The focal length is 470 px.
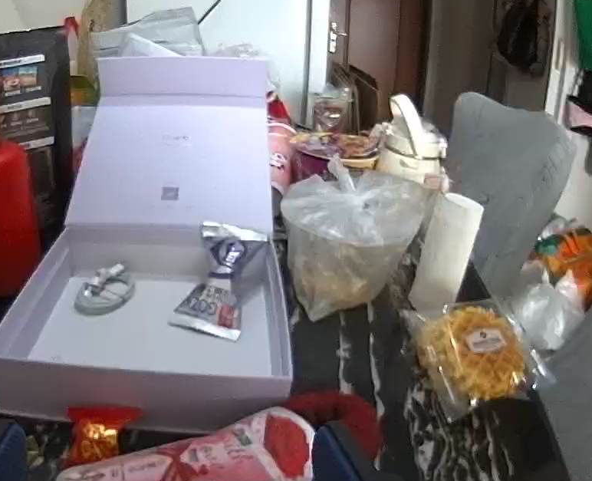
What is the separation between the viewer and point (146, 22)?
695mm

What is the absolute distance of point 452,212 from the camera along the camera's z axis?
1.512 ft

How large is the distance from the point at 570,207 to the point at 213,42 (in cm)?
175.3

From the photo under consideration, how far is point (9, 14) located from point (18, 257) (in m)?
0.523

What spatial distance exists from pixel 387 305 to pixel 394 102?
29.4 centimetres

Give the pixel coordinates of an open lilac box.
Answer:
[133,364]

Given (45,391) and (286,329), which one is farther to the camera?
(286,329)

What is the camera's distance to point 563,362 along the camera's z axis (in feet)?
2.055

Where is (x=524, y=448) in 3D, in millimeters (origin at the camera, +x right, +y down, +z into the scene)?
(208, 164, 345)

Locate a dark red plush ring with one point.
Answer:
[341, 414]

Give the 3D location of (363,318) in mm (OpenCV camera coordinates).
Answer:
(71, 78, 482)

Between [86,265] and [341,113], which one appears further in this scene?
[341,113]

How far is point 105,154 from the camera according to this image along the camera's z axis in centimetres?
52.3

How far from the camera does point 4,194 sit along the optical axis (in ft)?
1.280

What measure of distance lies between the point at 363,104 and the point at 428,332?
0.978 metres

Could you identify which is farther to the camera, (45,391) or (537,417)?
(537,417)

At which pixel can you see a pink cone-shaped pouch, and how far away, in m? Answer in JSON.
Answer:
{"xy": [195, 460], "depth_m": 0.244}

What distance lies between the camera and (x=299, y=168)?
2.202ft

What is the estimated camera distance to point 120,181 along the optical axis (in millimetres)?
504

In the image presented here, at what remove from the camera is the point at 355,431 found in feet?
0.917
